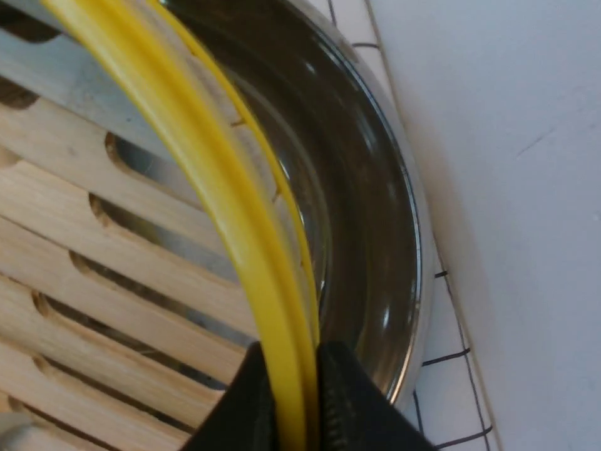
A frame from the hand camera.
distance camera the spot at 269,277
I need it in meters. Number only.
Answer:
0.078
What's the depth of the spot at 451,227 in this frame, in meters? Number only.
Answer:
0.341
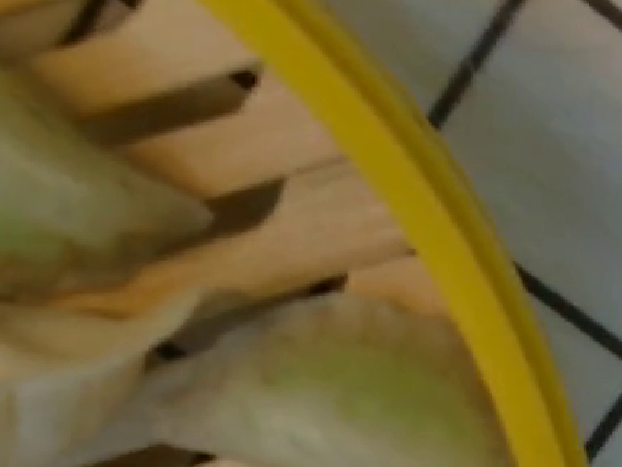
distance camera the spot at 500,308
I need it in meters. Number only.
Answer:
0.147
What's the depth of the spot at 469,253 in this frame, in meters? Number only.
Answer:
0.145
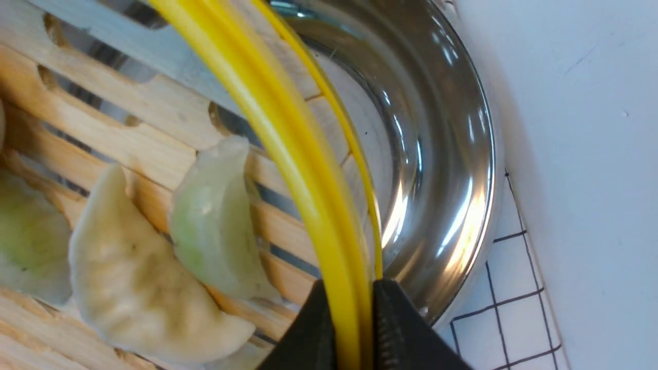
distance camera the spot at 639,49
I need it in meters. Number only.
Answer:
0.257
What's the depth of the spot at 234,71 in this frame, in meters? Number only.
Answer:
0.071
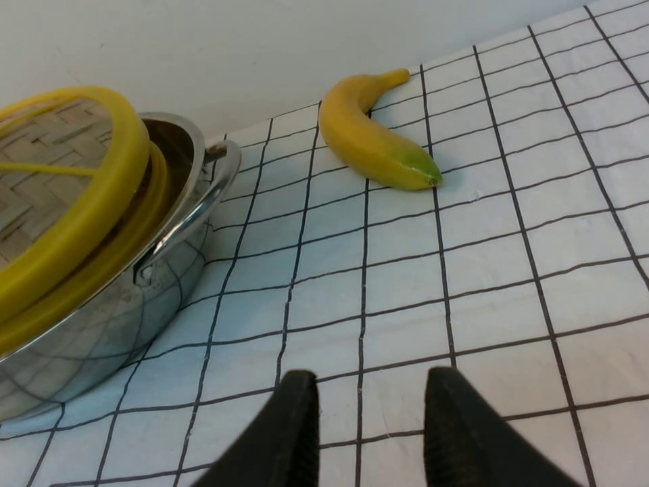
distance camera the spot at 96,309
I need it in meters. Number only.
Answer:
0.335
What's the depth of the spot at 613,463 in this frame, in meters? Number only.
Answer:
0.234
